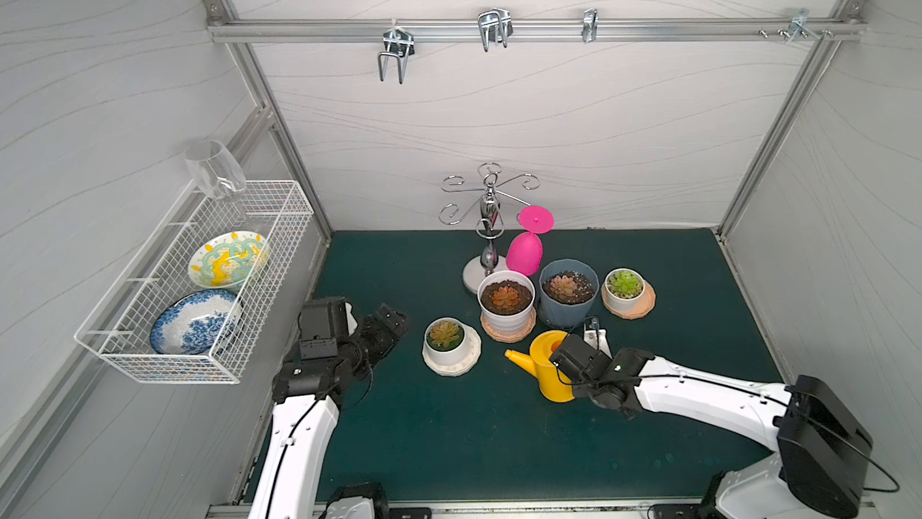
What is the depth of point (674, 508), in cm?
77.1
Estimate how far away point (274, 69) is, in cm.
90.6
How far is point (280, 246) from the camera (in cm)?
70.9
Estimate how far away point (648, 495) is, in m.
0.796
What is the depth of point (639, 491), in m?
0.806
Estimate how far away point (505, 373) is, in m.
0.952
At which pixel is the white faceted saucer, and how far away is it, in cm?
(473, 353), 98.3 cm
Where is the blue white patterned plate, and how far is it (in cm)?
(193, 323), 64.0 cm
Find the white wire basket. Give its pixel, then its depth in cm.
(189, 309), 63.2 cm
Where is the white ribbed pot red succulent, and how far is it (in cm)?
(506, 297), 95.8 cm
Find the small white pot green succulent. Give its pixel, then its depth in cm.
(624, 286), 98.3 cm
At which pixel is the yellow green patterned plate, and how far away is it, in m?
(231, 259), 0.723 m
